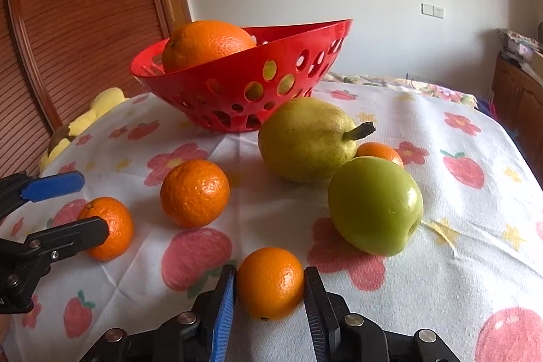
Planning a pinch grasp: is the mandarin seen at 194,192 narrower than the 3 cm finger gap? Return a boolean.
false

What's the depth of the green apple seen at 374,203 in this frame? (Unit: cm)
11.0 cm

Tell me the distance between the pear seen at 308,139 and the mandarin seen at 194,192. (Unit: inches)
2.9 in

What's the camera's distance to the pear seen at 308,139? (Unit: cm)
14.0 cm

